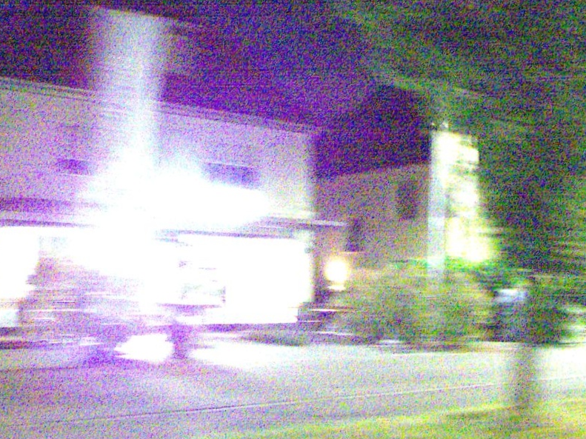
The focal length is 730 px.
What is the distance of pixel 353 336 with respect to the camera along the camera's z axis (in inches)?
680

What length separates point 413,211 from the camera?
27.7 m

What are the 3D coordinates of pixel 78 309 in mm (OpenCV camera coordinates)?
(-3472, 1397, 11425)

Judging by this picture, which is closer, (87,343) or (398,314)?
(87,343)

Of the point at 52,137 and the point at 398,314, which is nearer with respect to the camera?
the point at 52,137

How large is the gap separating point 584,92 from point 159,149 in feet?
40.1

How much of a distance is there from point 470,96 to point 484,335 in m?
12.1

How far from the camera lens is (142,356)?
38.3 feet

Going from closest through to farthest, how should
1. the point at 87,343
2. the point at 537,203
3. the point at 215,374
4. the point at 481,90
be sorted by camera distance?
the point at 537,203
the point at 481,90
the point at 215,374
the point at 87,343

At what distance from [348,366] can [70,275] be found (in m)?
4.64

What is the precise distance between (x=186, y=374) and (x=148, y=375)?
0.53m

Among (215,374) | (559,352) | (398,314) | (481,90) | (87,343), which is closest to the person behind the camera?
(481,90)

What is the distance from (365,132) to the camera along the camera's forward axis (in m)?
32.1

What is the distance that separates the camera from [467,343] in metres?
16.5

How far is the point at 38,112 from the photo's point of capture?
1673 cm

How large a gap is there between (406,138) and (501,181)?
2143cm

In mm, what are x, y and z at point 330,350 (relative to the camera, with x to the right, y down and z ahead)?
(673, 2376, 14014)

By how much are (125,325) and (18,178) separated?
21.6 feet

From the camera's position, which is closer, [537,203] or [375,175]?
[537,203]

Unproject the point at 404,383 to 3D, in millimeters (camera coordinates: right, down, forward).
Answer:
(1453, 2141, 10195)

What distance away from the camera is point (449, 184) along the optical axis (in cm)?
1835

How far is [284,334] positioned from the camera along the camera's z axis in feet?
53.7

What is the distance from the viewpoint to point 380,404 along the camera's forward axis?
8566 millimetres
